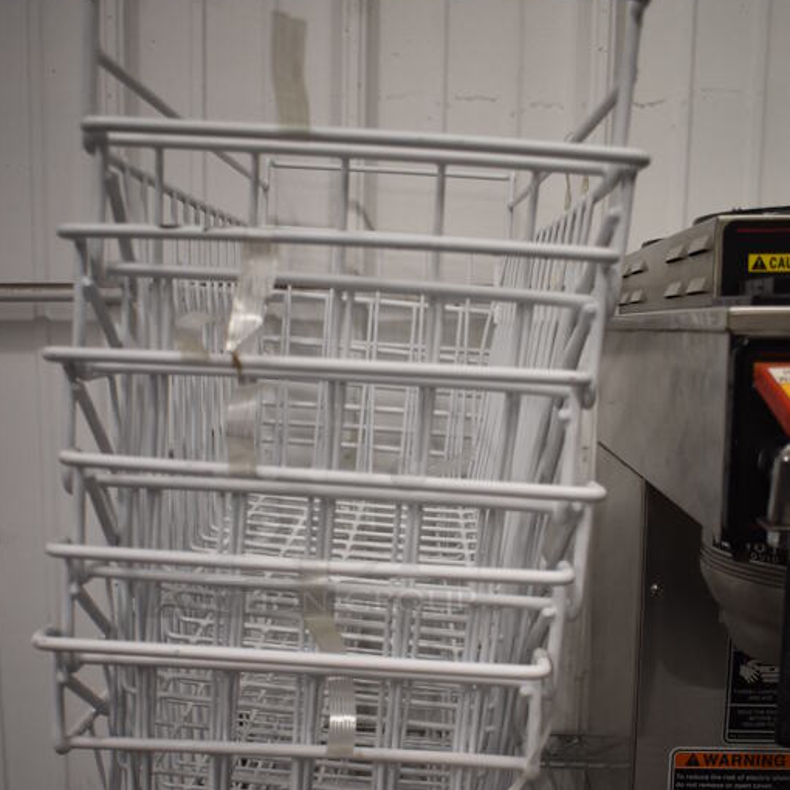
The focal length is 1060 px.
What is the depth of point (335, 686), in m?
0.534
